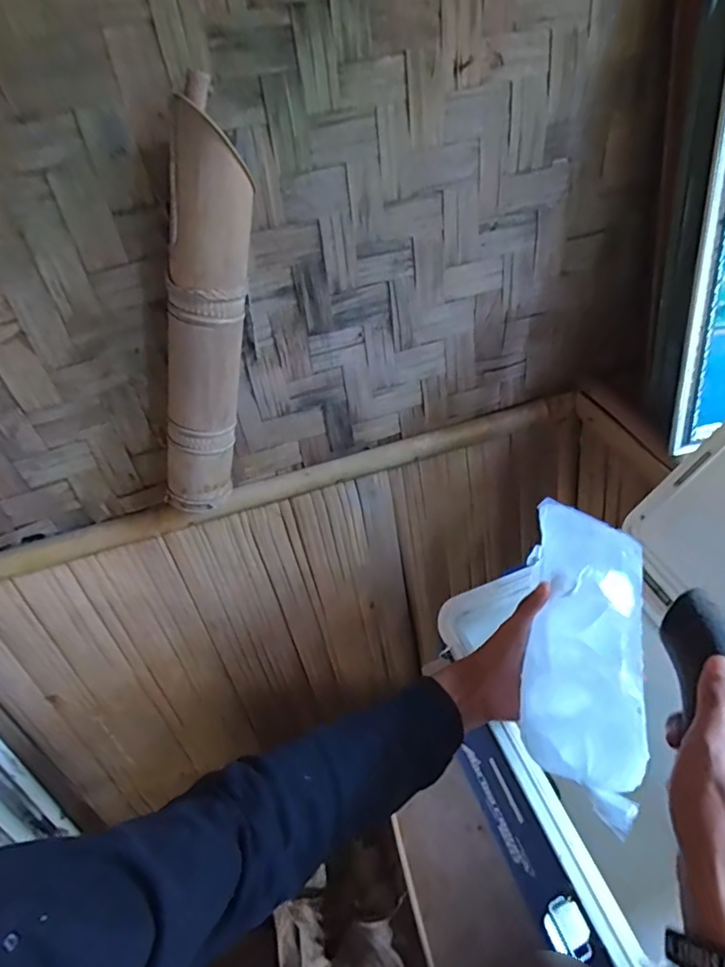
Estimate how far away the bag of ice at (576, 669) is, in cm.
44.3
